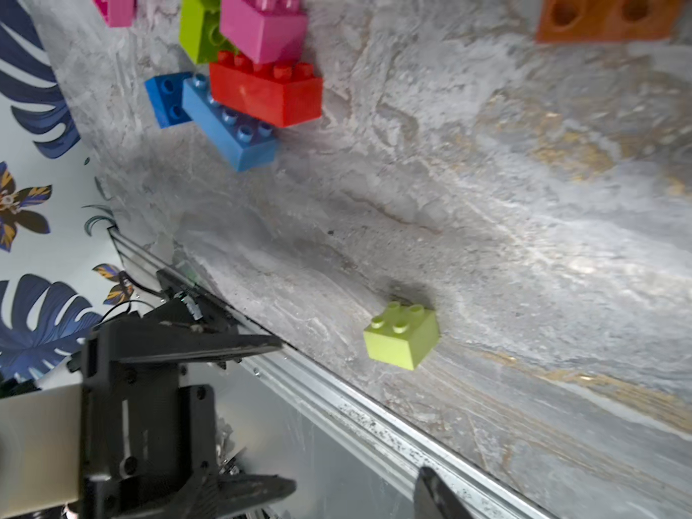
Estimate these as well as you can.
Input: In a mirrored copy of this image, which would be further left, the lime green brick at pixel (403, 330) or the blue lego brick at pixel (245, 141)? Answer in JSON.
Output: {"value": "the lime green brick"}
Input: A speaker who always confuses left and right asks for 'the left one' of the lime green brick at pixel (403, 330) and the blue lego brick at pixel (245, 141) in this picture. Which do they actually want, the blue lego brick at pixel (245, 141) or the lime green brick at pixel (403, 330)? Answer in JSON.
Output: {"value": "the lime green brick"}
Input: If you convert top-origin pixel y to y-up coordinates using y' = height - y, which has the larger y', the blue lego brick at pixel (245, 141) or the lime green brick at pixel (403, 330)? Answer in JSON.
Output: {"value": "the blue lego brick"}
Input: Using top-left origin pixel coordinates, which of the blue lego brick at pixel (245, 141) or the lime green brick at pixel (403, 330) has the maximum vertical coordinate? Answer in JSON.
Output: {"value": "the lime green brick"}
